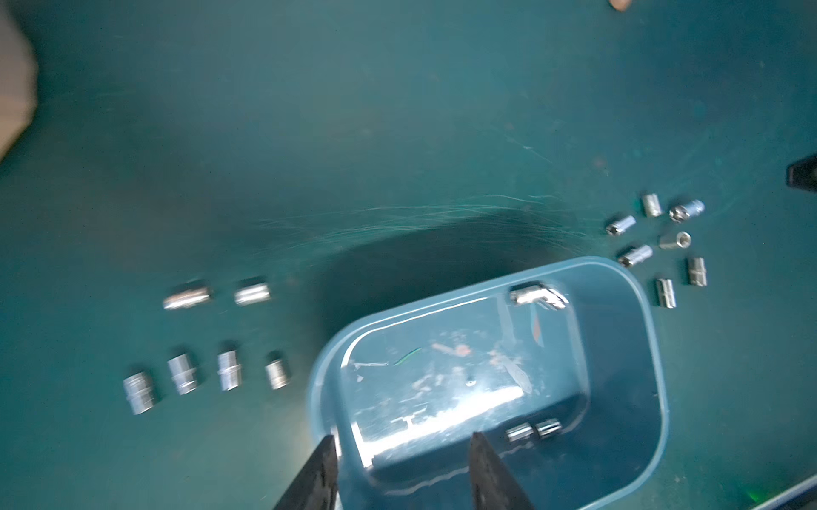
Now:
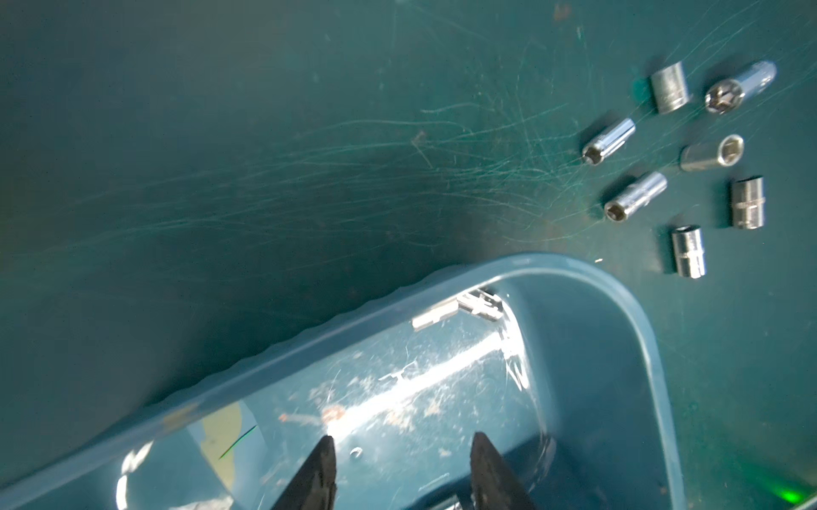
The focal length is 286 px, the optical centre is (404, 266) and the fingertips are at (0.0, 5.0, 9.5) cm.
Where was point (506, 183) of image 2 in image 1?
[567, 238]
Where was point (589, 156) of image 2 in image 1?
[611, 231]
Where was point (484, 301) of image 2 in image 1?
[555, 296]
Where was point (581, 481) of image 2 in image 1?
[607, 424]
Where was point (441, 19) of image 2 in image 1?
[542, 157]
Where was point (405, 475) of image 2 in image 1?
[496, 403]
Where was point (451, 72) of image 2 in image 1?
[544, 180]
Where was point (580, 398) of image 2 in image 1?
[608, 358]
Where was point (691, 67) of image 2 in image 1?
[661, 197]
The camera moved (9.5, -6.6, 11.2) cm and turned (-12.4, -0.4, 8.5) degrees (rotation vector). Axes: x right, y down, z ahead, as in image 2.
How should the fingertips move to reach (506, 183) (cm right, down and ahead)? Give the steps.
In image 1: (567, 238)
Lens distortion: small
Corrected for the turn = (567, 238) rotated by (12.4, 0.4, -8.5) degrees = (568, 147)
Parallax in x = 568 - 506 = 62 px
Pixels from centre = 568 - 404 = 164 px
Depth = (focal length * move right - pixels from centre * move ahead) / parallax = (286 * 9.5 - 164 * 11.2) / 62 = (2717 - 1836.8) / 62 = 880.2 / 62 = 14.2 cm
Right of the camera ≈ 5.1 cm
Down from the camera ≈ -3.9 cm
From the fingertips = (right, down, depth) - fingertips = (5.1, -3.9, 14.2) - (0.0, 5.0, 9.5) = (5.1, -8.9, 4.7) cm
Would the fingertips close on that exact spot? no
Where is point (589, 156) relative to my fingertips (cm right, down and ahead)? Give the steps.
In image 1: (611, 231)
Lens distortion: small
Corrected for the turn = (611, 231) rotated by (12.4, 0.4, -8.5) degrees = (615, 132)
Parallax in x = 615 - 589 = 26 px
Pixels from centre = 615 - 404 = 211 px
Depth = (focal length * move right - pixels from centre * move ahead) / parallax = (286 * 9.5 - 211 * 11.2) / 26 = (2717 - 2363.2) / 26 = 353.8 / 26 = 13.6 cm
Right of the camera ≈ 8.9 cm
Down from the camera ≈ -4.9 cm
From the fingertips = (right, down, depth) - fingertips = (8.9, -4.9, 13.6) - (0.0, 5.0, 9.5) = (8.9, -9.9, 4.1) cm
Would the fingertips close on that exact spot? no
